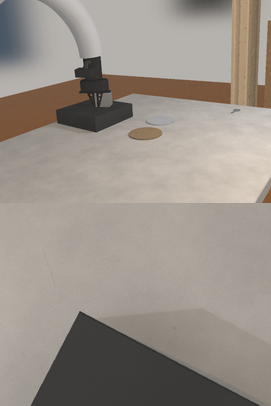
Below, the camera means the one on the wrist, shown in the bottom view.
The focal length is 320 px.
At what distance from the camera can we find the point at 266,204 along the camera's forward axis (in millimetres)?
175

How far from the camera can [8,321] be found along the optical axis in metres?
0.164

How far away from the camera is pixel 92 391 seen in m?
0.116

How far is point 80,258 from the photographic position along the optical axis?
16.9 cm
